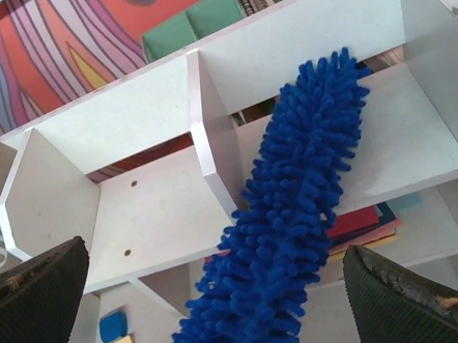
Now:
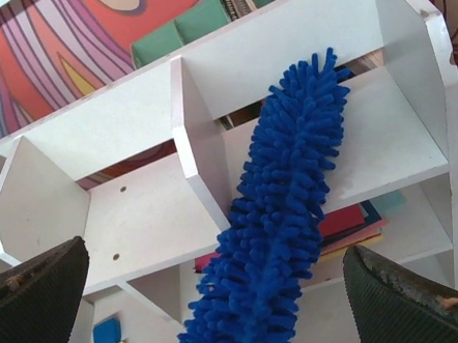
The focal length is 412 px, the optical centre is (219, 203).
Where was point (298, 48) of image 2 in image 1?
[318, 43]
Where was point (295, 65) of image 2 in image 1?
[313, 62]
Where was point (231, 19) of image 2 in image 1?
[245, 10]
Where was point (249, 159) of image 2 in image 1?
[259, 155]
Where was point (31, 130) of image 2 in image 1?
[42, 122]
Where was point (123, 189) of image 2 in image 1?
[134, 183]
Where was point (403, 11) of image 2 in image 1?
[432, 8]
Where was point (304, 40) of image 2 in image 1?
[323, 36]
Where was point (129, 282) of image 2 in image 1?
[139, 278]
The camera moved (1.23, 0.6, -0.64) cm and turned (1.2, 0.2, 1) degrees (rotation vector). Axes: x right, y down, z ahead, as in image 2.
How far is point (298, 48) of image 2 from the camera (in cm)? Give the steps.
In image 1: (318, 43)
Lens distortion: small
Without the rotation = (318, 43) rotated by (-1.2, -0.2, -1) degrees = (313, 51)
Shift in x = 313 − 298 = 15 px
Pixels from centre = 313 − 219 = 94 px
Depth = (focal length × move right − pixels from centre × move ahead) ÷ shift = (412 × 1.23 − 94 × (-0.64)) ÷ 15 = (506.76 − (-60.16)) ÷ 15 = 566.92 ÷ 15 = 37.8 cm
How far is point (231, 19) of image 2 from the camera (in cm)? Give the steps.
In image 1: (245, 10)
Lens distortion: small
Without the rotation = (245, 10) rotated by (-1.2, -0.2, -1) degrees = (240, 20)
Shift in x = 240 − 231 = 9 px, too small to triangulate
Depth by eye ≈ 57.0 cm
